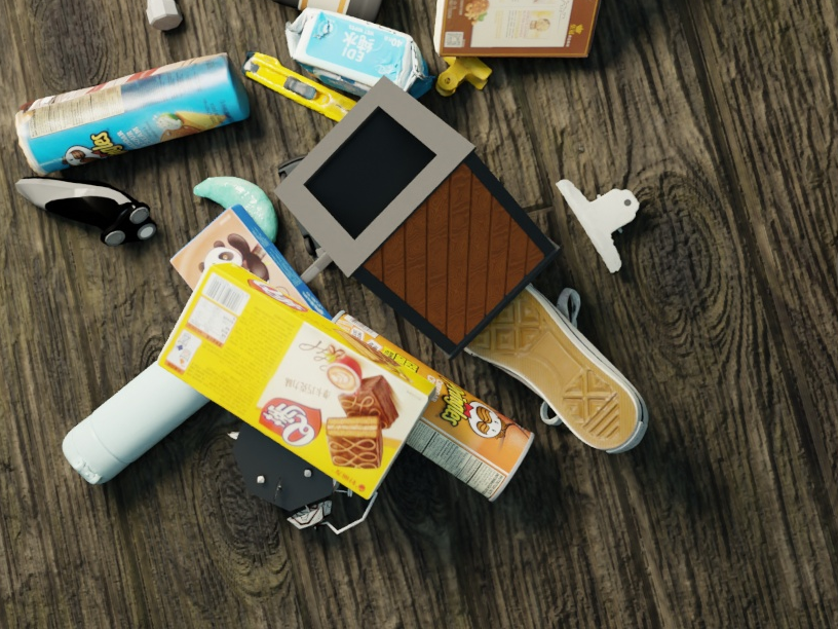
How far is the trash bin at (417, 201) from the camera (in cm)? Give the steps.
Edge pixels: (333, 128), (508, 305)
Actual span across the line of sight ≈ 22.0 cm
Span in pixels = sqrt((508 - 333)^2 + (305 - 128)^2) = 249 px
Focal length ≈ 940 px
Distance from the camera = focal length * actual span / span in pixels = 940 * 22.0 / 249 = 83.1 cm
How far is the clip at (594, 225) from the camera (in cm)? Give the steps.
Edge pixels: (562, 179), (619, 270)
Actual span across the line of sight ≈ 10.3 cm
Span in pixels = sqrt((619 - 562)^2 + (270 - 179)^2) = 107 px
Distance from the camera = focal length * actual span / span in pixels = 940 * 10.3 / 107 = 90.5 cm
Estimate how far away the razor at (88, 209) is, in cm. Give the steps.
Edge pixels: (32, 177), (147, 240)
Actual span across the line of sight ≈ 13.7 cm
Span in pixels = sqrt((147 - 32)^2 + (240 - 177)^2) = 131 px
Distance from the camera = focal length * actual span / span in pixels = 940 * 13.7 / 131 = 98.3 cm
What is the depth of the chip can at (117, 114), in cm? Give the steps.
Edge pixels: (18, 144), (241, 82)
Actual span across the line of sight ≈ 23.7 cm
Span in pixels = sqrt((241 - 18)^2 + (144 - 82)^2) = 231 px
Distance from the camera = focal length * actual span / span in pixels = 940 * 23.7 / 231 = 96.4 cm
